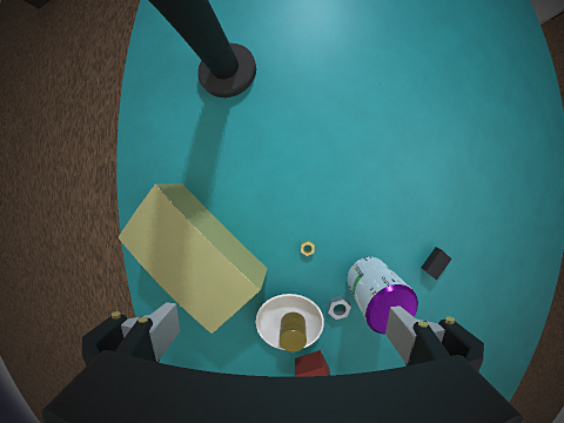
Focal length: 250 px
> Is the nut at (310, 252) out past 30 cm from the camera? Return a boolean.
True
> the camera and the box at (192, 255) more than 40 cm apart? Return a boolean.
False
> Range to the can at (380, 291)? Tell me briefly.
Maybe 25.4 cm.
